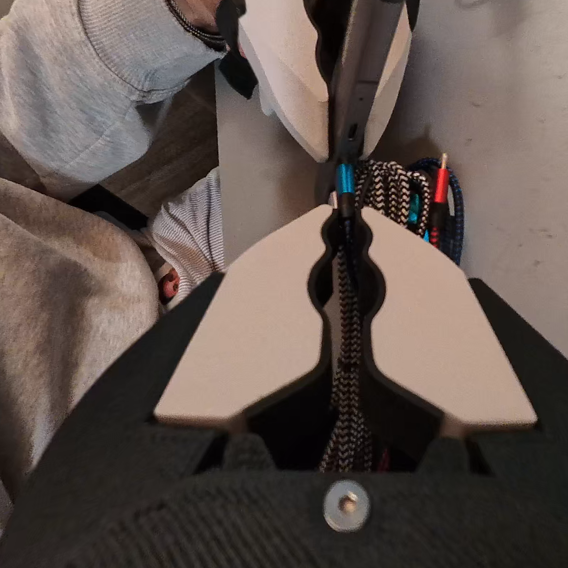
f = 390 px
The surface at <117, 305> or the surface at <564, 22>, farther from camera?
The surface at <117, 305>

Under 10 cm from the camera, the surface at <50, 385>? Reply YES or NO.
NO

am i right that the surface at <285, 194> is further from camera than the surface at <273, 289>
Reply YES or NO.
YES

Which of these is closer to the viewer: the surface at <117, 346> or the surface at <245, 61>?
The surface at <245, 61>

